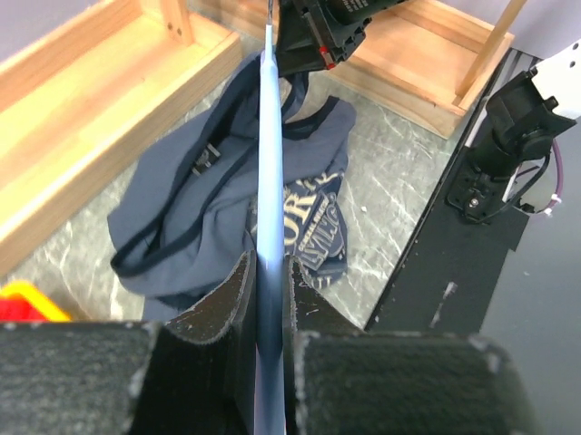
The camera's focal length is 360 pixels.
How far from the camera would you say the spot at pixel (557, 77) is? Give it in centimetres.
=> ~37.5 centimetres
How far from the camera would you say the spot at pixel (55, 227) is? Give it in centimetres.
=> ~45.4 centimetres
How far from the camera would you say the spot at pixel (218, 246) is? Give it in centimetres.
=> ~39.7 centimetres
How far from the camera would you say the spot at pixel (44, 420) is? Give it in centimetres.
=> ~2.9 centimetres
